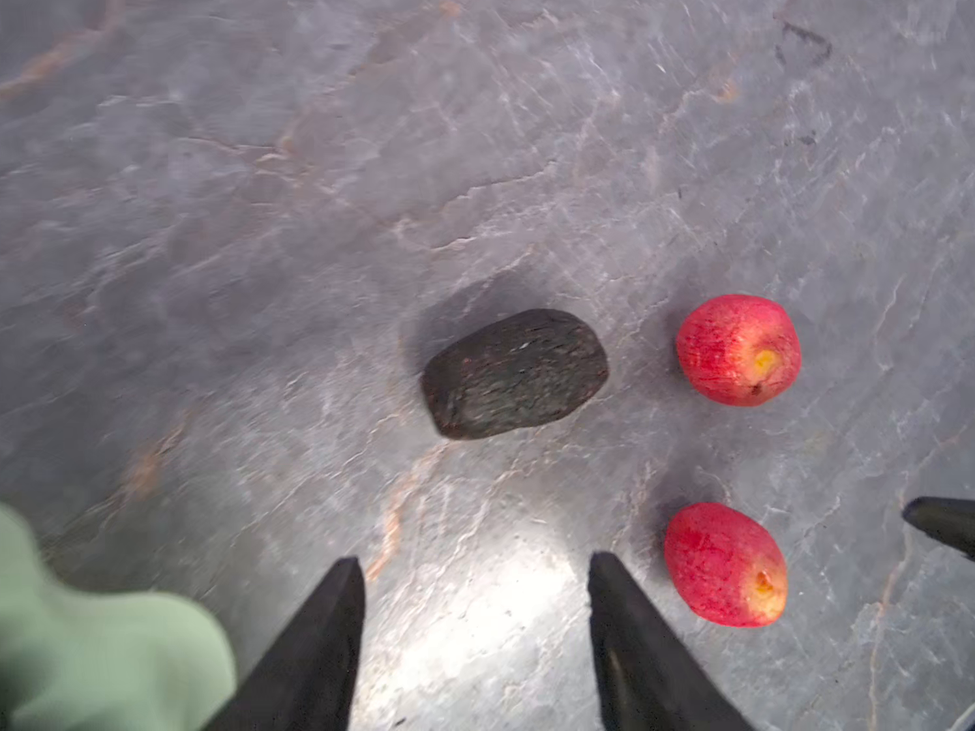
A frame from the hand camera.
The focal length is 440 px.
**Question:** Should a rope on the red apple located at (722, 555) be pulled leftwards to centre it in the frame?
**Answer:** yes

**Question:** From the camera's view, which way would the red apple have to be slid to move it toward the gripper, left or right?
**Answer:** left

